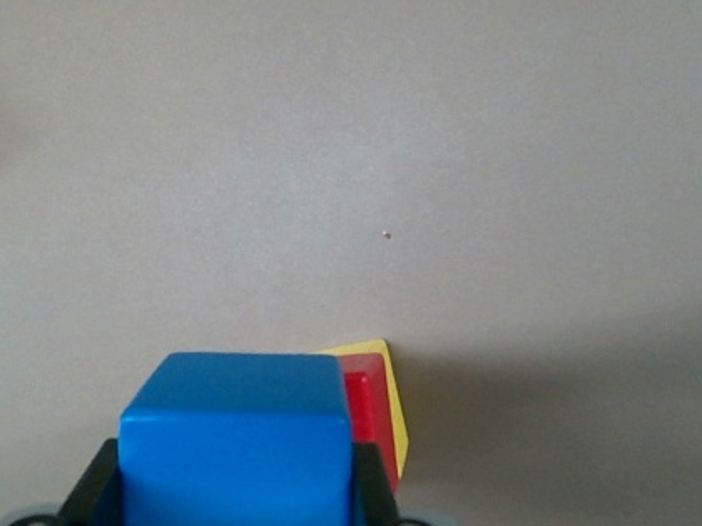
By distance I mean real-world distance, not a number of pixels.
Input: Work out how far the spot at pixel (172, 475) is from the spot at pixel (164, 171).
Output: About 210 millimetres.
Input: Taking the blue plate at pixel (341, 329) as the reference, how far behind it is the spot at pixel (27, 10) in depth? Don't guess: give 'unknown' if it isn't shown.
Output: unknown
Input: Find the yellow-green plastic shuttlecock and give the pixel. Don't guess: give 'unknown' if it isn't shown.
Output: unknown
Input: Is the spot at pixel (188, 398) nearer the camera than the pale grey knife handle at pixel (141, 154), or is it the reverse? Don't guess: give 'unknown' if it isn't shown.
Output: unknown
